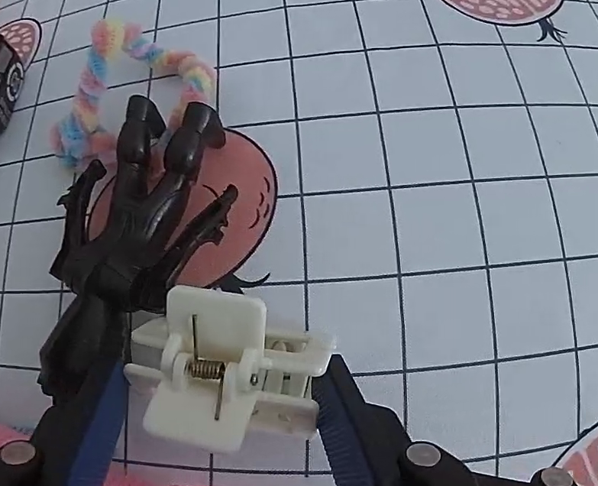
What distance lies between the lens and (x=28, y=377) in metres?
0.146

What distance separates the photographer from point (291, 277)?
0.149 meters

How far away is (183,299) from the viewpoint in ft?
0.336

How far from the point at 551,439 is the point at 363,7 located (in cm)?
17.5

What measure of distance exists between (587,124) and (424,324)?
4.04 inches

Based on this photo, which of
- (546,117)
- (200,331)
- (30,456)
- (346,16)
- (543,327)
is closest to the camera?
(30,456)

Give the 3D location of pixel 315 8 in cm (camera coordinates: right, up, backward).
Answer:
(1.0, 9.8, -18.2)

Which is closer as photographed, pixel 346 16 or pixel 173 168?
pixel 173 168

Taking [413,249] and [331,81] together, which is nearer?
[413,249]

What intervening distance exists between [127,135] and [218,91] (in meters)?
0.045

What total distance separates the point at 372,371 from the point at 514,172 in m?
0.083

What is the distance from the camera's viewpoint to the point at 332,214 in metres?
0.153

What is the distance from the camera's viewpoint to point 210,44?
182 mm

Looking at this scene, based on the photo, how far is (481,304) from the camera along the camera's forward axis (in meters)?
0.139

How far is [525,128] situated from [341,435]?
126 mm

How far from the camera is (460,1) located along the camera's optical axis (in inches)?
6.92

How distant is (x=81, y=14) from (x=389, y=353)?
0.211m

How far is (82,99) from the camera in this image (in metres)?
0.144

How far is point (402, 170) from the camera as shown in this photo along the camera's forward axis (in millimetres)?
156

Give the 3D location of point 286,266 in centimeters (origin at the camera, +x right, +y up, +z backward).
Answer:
(-0.4, -0.7, -15.0)

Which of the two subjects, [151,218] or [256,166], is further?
[256,166]

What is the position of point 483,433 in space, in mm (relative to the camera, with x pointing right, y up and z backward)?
(58, -56, -127)

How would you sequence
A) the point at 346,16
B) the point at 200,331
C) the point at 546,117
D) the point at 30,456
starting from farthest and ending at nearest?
the point at 346,16 → the point at 546,117 → the point at 200,331 → the point at 30,456
